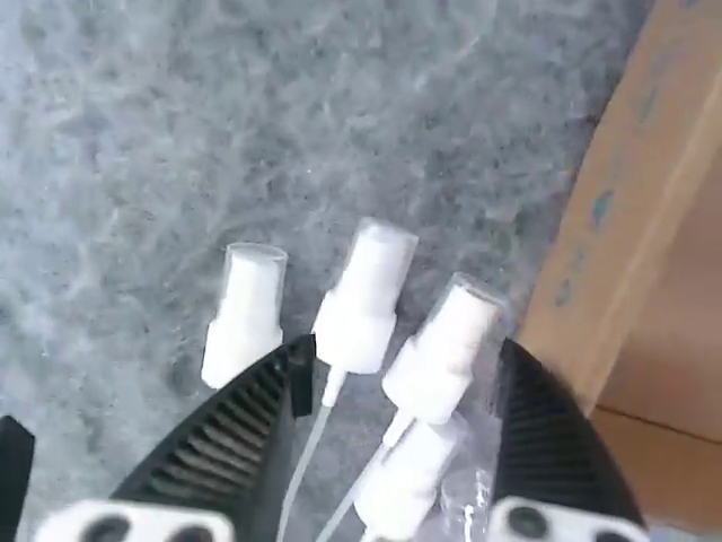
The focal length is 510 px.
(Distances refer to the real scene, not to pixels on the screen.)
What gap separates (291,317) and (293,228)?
0.093 ft

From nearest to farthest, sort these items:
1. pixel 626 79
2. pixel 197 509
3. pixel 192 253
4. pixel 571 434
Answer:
pixel 197 509 → pixel 571 434 → pixel 626 79 → pixel 192 253

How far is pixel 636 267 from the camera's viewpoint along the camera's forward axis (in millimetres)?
94

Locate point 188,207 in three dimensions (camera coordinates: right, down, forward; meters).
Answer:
(-0.056, -0.020, 0.156)

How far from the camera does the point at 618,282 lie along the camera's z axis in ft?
0.321

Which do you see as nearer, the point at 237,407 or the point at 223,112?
the point at 237,407

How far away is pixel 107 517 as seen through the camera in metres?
0.072

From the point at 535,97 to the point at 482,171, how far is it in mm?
24

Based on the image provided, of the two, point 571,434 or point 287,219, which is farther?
point 287,219

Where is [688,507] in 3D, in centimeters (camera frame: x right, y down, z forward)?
(7.0, 5.2, 11.3)

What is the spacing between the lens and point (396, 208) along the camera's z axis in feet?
0.495

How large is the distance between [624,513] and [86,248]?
160 mm

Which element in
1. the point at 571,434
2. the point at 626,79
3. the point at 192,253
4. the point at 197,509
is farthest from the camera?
the point at 192,253

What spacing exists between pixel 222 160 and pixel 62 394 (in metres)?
0.099

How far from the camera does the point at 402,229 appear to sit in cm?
15.2

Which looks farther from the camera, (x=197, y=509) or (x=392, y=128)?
(x=392, y=128)

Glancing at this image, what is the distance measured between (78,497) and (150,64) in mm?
152

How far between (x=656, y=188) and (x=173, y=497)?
97mm

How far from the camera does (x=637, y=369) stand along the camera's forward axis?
6.01 inches

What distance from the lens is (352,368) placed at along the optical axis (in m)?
0.144

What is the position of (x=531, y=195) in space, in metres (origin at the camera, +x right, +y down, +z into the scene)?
(0.046, -0.022, 0.146)

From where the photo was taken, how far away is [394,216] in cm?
15.1

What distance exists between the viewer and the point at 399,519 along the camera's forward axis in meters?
0.153
